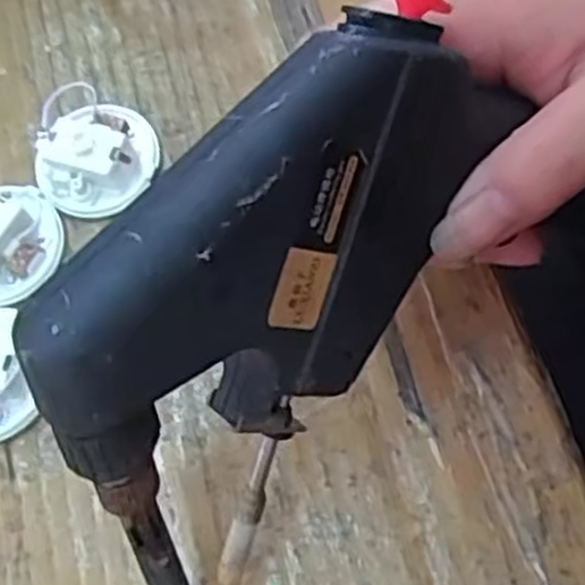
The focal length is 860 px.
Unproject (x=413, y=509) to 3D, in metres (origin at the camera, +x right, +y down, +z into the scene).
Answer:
(0.032, 0.057, 0.237)

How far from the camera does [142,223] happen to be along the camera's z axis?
161mm

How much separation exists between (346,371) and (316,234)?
0.125 feet

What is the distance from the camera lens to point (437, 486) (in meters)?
0.238

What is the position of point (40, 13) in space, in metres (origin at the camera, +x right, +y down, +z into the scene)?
(-0.090, -0.099, 0.298)

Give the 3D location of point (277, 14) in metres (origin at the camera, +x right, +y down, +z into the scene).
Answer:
(-0.005, -0.097, 0.290)

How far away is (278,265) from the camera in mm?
173

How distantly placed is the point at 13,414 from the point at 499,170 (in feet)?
0.491

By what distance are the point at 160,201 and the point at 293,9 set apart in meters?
0.153

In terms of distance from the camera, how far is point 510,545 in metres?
0.232

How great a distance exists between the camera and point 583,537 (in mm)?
231

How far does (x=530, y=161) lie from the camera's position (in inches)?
7.64

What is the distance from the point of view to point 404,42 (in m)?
0.176

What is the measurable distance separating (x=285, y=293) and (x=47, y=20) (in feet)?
0.574

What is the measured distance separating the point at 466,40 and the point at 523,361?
0.309ft

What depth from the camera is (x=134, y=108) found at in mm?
280

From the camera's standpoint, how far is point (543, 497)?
0.235 metres
